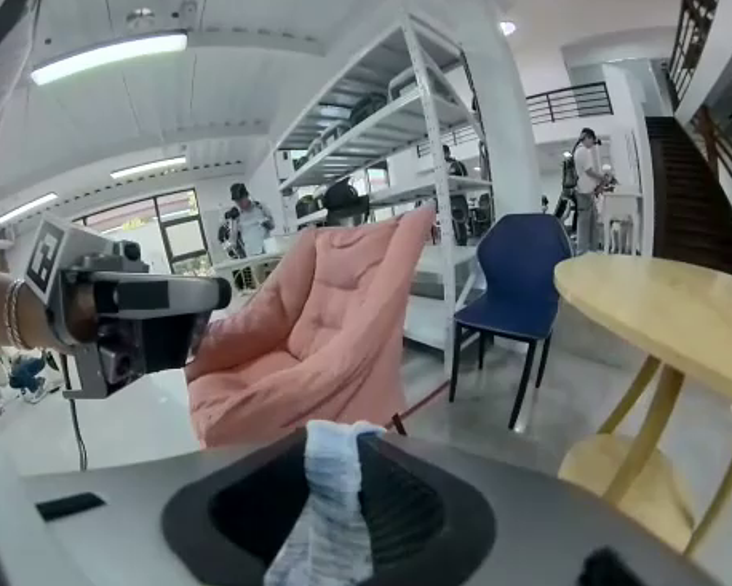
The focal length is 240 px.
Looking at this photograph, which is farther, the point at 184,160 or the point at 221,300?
the point at 184,160

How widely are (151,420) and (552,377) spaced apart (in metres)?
2.705

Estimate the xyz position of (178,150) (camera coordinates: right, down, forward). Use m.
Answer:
(-3.118, -2.549, 3.142)

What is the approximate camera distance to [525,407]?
3.236 ft

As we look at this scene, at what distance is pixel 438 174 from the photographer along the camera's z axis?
105.3cm

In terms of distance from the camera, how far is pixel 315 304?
0.910 metres

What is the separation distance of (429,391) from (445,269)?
2.092ft

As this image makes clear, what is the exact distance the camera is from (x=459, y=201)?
3.410m

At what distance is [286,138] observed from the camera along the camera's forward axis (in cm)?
206.7

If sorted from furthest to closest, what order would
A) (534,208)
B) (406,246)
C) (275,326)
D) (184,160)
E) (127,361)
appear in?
(184,160)
(534,208)
(275,326)
(406,246)
(127,361)

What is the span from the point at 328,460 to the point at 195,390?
0.689 m

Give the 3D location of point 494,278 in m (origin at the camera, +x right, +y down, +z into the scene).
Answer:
(0.631, -0.076, 1.142)

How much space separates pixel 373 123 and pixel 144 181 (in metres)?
5.172

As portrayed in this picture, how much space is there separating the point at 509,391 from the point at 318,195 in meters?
2.104

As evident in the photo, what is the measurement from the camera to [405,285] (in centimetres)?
52.7

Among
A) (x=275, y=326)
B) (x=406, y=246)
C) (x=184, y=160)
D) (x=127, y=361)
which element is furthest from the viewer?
(x=184, y=160)

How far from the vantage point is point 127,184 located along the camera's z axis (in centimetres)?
329.5

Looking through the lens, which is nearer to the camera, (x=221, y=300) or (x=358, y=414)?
(x=221, y=300)

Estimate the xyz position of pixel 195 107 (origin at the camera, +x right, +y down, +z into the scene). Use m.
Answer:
(-2.135, -2.528, 2.326)

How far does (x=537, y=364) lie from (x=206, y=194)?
5.839 metres

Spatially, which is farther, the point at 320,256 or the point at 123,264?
the point at 320,256

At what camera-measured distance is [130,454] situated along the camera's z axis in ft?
3.095

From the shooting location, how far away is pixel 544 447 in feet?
2.492
